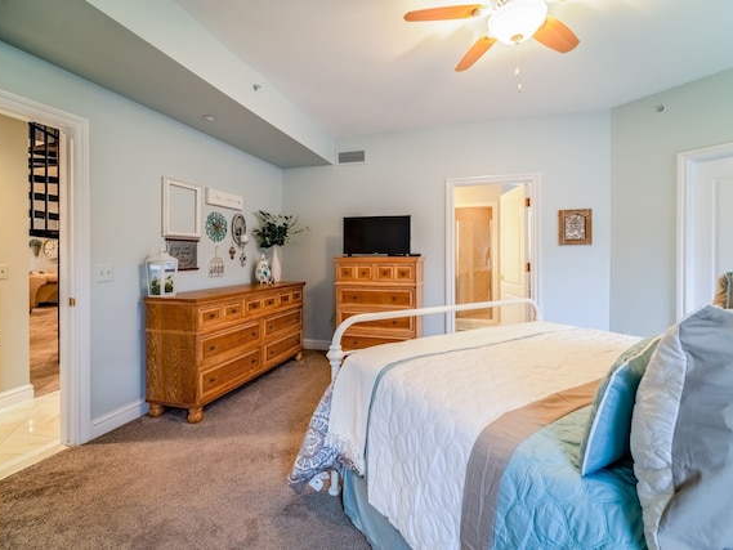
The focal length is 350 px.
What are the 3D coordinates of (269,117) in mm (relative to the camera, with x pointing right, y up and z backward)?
(-823, 1343, -2993)

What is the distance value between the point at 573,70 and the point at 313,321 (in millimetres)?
3638

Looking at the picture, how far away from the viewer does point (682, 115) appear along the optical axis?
2970 millimetres

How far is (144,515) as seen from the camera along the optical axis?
1.63 metres

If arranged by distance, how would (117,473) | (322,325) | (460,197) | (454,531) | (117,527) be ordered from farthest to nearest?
(460,197) → (322,325) → (117,473) → (117,527) → (454,531)

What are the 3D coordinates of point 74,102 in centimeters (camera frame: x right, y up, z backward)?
(-182, 108, -221)

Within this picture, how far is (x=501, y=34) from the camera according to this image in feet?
6.06

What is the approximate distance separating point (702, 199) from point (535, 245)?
53.2 inches

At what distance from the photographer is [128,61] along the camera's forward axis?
2.06m

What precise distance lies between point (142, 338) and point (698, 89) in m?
4.91

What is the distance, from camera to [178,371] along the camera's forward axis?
2.52 metres

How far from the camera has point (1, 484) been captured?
6.03 feet

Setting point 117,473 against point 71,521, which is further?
point 117,473

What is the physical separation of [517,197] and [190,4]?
367cm

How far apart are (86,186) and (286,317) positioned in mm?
1954

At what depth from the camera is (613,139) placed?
341cm

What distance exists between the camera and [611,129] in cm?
342

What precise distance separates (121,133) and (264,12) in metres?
1.32

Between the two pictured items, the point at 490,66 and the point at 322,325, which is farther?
the point at 322,325

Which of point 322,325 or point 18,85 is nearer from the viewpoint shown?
point 18,85

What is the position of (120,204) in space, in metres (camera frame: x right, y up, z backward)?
(-1.74, 0.50, -2.49)

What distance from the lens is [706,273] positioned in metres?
2.92

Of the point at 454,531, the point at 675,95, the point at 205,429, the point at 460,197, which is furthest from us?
the point at 460,197
